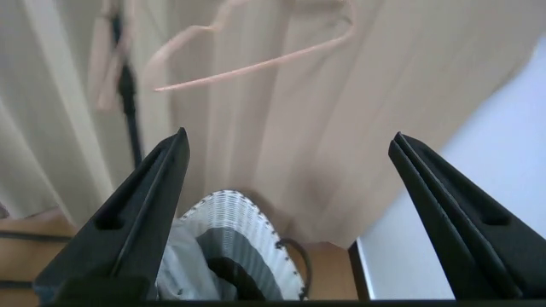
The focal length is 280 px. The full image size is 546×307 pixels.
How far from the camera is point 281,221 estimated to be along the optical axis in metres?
1.193

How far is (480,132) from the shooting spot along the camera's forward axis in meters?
0.720

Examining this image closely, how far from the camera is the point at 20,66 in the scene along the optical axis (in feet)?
2.147

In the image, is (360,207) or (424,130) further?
(360,207)

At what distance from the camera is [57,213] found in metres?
1.034

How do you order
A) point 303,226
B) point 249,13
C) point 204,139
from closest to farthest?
point 249,13 → point 204,139 → point 303,226

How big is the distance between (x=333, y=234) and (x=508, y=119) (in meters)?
0.786

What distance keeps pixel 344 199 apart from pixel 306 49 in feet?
1.977

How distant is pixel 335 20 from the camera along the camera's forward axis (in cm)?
63.1

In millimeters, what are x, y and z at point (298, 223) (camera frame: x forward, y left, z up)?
(1197, -118, -300)

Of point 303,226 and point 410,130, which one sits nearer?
point 410,130

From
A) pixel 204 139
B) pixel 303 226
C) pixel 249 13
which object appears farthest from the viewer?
pixel 303 226

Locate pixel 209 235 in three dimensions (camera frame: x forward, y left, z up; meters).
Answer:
(0.907, 0.201, -0.267)

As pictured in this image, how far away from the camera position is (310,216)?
1.157 metres

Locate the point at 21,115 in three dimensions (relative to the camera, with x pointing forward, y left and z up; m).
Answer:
(0.776, 0.705, 0.110)

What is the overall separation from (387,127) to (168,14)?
2.114 feet

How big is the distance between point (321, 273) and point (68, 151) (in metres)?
1.054

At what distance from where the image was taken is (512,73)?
0.644m

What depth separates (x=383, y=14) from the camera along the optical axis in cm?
61.1

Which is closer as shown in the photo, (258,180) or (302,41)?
(302,41)

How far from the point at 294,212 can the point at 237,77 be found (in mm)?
635

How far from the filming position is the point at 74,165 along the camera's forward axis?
882mm

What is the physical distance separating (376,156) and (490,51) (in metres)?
0.394
